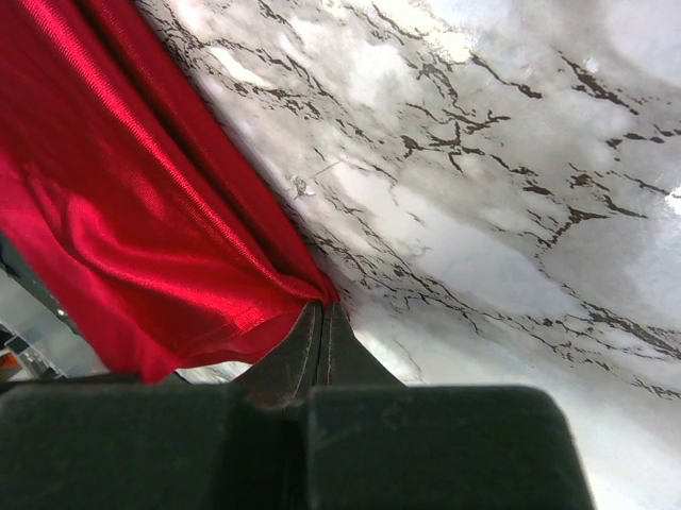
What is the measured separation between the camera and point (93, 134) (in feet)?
0.559

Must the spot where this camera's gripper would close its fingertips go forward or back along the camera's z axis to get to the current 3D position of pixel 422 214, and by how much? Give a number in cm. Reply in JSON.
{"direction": "back", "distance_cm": 3.5}

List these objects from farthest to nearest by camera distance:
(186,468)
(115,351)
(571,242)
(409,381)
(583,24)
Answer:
1. (115,351)
2. (409,381)
3. (571,242)
4. (583,24)
5. (186,468)

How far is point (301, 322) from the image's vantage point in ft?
0.400

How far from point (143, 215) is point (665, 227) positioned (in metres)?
0.183

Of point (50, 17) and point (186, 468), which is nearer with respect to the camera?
point (186, 468)

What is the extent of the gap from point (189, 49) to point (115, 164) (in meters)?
0.075

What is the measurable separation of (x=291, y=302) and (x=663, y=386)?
118 millimetres

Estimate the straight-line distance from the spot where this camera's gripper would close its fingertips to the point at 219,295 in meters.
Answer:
0.055

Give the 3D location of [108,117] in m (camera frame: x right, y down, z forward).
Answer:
(-0.084, -0.050, 0.147)

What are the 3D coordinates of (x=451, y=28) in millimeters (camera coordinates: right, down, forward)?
(22, -46, 82)

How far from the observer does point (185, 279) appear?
184 mm

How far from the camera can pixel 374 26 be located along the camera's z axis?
0.296ft

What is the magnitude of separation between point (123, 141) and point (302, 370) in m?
0.122

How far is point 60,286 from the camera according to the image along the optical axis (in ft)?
0.802

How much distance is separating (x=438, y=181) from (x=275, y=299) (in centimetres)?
8.8

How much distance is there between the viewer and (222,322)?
0.615 ft

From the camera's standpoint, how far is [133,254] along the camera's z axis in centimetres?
20.0

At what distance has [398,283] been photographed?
0.136m

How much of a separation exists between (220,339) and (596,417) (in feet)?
0.507

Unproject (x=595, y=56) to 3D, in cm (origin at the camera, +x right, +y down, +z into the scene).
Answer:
(4.5, -3.5, 7.3)

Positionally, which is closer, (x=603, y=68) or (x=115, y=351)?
(x=603, y=68)

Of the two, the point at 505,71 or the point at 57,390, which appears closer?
the point at 57,390

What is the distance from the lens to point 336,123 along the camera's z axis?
11.1 cm

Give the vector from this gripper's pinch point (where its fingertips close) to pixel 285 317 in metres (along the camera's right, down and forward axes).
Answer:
(-0.018, 0.005, 0.022)

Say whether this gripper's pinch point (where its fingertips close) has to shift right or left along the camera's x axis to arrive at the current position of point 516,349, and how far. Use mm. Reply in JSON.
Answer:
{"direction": "right", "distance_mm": 58}

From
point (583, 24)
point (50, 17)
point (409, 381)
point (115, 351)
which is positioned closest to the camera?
point (583, 24)
